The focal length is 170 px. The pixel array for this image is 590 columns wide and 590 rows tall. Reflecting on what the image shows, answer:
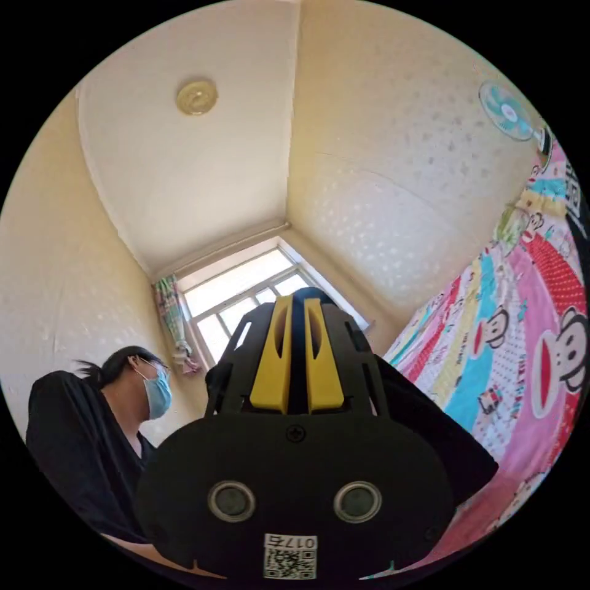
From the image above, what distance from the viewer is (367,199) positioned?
1687 millimetres

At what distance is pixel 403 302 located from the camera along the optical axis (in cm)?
195.5

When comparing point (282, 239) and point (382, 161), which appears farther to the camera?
point (282, 239)

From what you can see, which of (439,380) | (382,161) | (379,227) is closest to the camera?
(439,380)

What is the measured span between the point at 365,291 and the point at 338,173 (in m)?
1.68

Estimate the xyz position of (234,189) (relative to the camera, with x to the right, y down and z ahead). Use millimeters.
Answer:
(-994, -1790, 2296)

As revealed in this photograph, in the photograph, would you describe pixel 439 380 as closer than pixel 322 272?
Yes

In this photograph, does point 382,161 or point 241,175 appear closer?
point 382,161

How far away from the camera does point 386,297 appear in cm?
217.7

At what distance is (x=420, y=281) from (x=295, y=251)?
2.06m

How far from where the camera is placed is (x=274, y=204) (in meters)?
2.92

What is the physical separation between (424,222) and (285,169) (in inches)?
92.40

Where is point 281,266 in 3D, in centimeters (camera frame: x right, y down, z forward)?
(-28.8, -67.4, 313.5)

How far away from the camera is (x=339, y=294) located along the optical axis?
2.51m

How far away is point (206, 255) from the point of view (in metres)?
2.81

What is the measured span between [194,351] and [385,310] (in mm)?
2692

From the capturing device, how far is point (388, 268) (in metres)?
1.94

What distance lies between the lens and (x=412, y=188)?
3.980 ft

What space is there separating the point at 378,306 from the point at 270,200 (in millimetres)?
2587

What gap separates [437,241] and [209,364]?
2.94 m

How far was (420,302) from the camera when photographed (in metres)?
1.74

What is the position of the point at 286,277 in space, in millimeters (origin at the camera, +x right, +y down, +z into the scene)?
(-197, -445, 2982)

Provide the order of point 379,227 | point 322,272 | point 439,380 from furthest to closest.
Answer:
point 322,272 > point 379,227 > point 439,380
